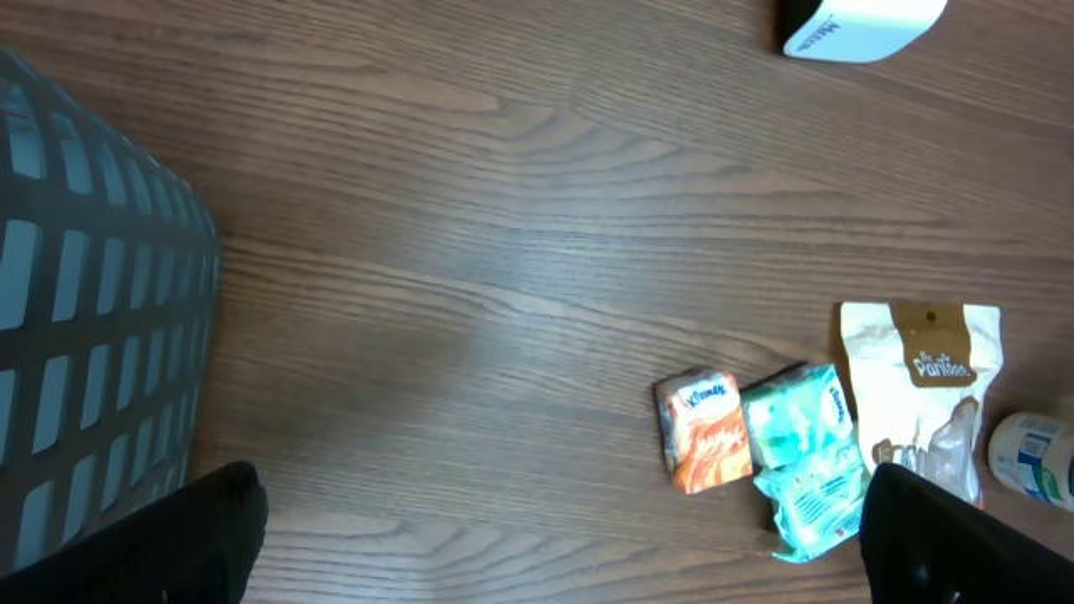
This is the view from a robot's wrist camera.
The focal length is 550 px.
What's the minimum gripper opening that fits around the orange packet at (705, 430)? It's about 5.7 cm across.
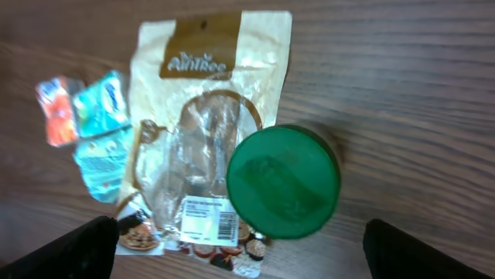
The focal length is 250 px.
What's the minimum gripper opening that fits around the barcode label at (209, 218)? It's about 5.0 cm across.
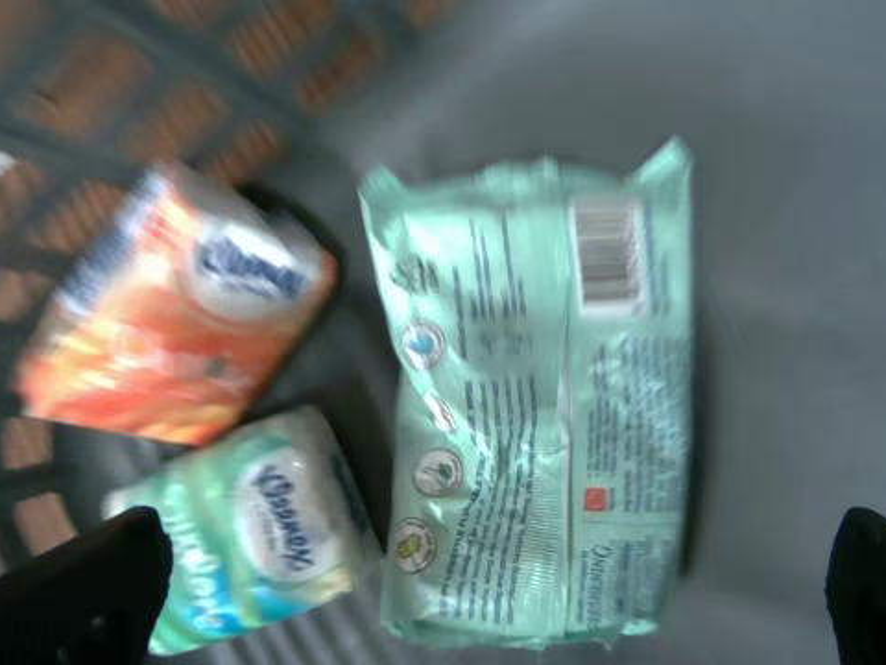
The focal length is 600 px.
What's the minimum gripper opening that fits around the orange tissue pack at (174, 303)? It's about 5.7 cm across.
